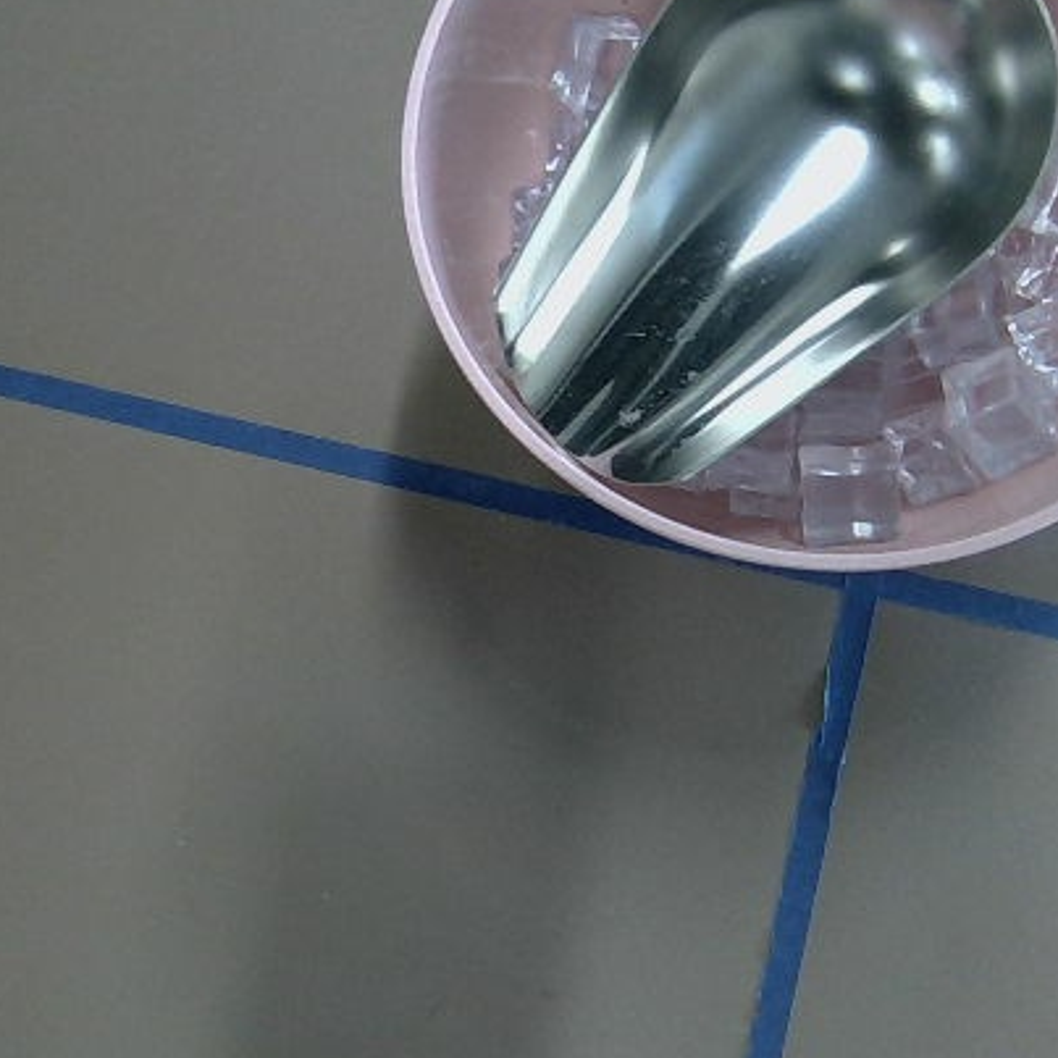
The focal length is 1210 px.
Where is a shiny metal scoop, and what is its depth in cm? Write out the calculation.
Position in the image: (823, 132)
Endpoints: (652, 30), (925, 303)
Span in pixels = √((925 - 652)² + (303 - 30)²) = 386 px
Physical span ≈ 9.5 cm
Depth = focal length · physical span / span in pixels = 1210 · 9.5 / 386 = 29.8 cm
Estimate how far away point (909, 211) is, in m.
0.292
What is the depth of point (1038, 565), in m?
0.358
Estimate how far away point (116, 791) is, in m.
0.366
